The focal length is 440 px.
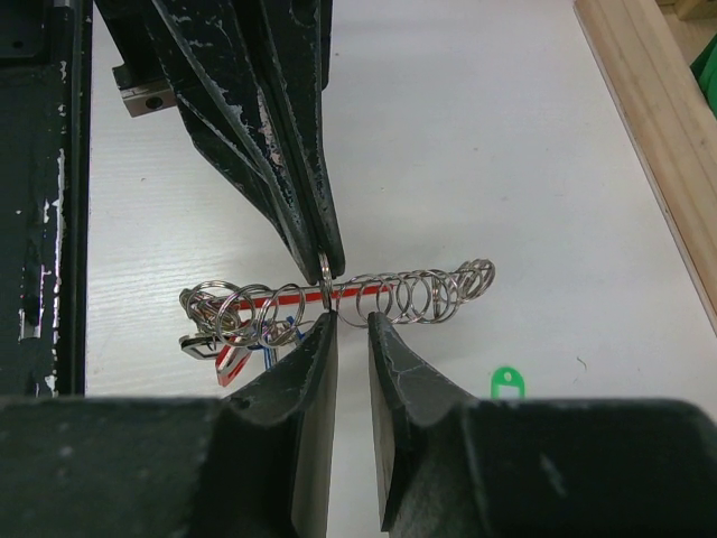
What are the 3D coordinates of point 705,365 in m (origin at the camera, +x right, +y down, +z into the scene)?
(0.240, 0.066, 0.299)

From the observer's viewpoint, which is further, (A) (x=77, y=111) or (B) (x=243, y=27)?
(A) (x=77, y=111)

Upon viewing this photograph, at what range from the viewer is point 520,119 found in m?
0.337

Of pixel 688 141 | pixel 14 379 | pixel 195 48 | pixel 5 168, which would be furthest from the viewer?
pixel 688 141

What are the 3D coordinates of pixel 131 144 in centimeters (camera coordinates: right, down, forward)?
(-15.0, -8.4, 28.8)

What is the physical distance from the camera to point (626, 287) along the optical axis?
1.010ft

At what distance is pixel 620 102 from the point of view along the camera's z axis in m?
0.351

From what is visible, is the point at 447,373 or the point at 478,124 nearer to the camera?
the point at 447,373

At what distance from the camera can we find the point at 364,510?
0.245 meters

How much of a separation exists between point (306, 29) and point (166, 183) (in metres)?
0.200

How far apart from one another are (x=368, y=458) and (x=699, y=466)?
242 mm

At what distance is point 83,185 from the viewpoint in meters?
0.275

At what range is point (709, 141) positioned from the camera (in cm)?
29.4

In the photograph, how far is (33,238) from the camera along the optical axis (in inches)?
10.22

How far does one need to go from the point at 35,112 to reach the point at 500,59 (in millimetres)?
339

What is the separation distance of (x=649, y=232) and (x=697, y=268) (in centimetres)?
4.0

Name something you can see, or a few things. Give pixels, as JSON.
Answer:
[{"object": "keyring", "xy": [370, 298]}]

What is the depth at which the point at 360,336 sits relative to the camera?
0.273 m
